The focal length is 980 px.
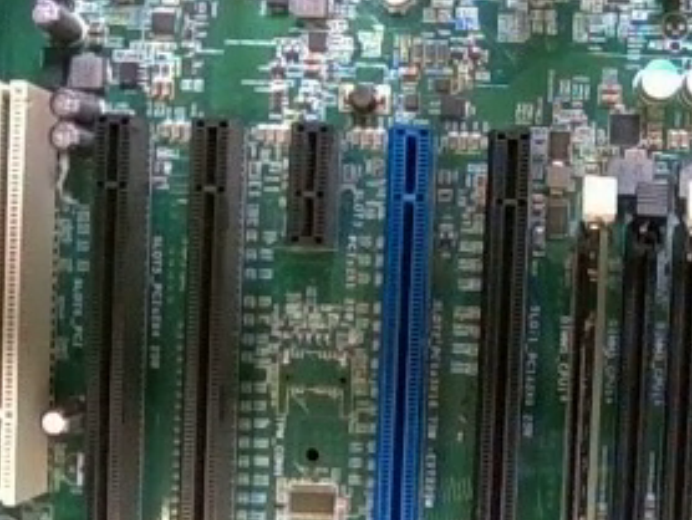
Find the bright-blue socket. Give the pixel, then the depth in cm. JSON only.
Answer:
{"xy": [406, 354], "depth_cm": 20.3}

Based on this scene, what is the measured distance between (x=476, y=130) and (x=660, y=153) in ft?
0.128

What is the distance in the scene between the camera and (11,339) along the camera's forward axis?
20.6cm

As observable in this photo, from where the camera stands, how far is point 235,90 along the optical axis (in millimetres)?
216

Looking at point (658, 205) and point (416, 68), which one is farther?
point (416, 68)

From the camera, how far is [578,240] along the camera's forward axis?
0.658 ft

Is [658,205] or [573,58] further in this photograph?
[573,58]

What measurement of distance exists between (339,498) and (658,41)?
11.8 centimetres

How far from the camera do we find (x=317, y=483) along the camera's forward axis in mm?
209

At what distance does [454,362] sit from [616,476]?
4.2 centimetres

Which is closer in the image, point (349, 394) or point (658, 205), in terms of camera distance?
point (658, 205)

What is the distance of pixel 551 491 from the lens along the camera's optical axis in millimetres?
200

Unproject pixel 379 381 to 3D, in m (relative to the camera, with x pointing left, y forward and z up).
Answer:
(-0.007, 0.204, -0.025)

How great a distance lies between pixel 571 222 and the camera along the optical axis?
0.203 meters

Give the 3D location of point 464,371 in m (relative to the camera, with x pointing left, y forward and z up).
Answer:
(-0.025, 0.205, -0.024)

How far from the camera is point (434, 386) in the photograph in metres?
0.206

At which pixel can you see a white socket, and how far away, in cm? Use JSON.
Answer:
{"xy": [8, 292], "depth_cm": 20.6}

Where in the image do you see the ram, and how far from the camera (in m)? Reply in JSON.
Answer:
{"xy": [638, 454], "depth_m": 0.195}

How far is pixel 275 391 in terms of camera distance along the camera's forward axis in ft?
0.695

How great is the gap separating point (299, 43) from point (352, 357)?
0.219ft
